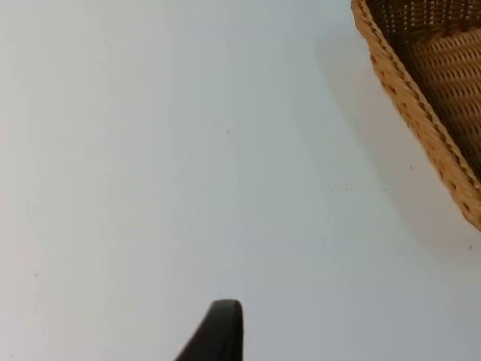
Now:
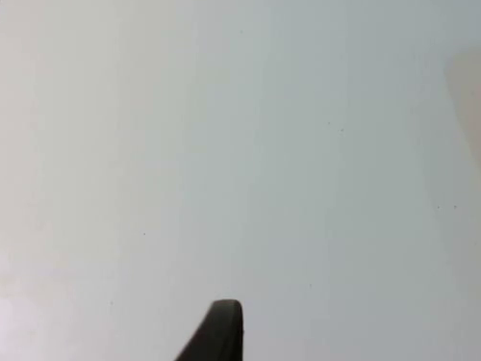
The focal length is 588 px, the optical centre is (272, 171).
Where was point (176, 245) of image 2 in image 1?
[71, 281]
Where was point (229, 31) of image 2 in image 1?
[95, 46]
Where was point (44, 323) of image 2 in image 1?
out of view
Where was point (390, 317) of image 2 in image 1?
[300, 309]
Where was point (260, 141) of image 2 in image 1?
[145, 156]
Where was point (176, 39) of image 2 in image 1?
[39, 63]
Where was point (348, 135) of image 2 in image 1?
[234, 135]
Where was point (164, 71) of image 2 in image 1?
[31, 98]
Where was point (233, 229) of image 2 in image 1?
[130, 252]
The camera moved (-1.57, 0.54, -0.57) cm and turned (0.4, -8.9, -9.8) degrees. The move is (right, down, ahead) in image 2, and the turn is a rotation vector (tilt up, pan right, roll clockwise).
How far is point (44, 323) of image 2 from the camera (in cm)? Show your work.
Same point in image 1: out of view, so can't triangulate
Estimated depth: about 41.2 cm
